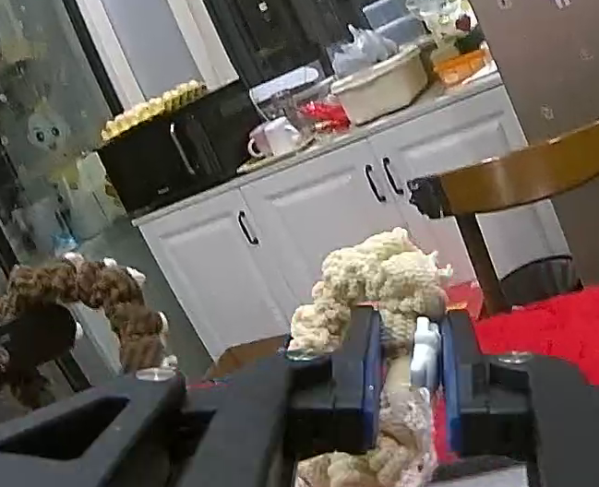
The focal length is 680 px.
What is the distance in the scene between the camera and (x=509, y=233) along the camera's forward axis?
1840 millimetres

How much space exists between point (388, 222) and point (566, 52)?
32.11 inches

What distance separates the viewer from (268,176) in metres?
2.050

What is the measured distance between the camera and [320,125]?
82.50 inches

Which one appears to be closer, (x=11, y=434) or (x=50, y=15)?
(x=11, y=434)

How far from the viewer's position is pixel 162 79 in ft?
8.271

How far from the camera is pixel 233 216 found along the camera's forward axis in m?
2.152

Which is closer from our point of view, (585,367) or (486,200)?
(585,367)

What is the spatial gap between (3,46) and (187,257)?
97.4 cm

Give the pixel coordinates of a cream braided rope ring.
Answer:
[375, 278]

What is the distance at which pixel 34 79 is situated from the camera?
2270 millimetres

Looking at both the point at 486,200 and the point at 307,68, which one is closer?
the point at 486,200

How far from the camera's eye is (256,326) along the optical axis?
7.605 ft

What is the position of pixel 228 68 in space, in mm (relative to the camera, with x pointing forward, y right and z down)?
(2448, -268, -629)

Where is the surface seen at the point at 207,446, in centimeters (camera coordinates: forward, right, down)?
(7.6, -1.1, 2.3)

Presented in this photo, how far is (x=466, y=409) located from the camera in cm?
9.1

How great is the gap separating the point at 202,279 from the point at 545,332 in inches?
71.93

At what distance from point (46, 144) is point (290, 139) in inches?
34.10
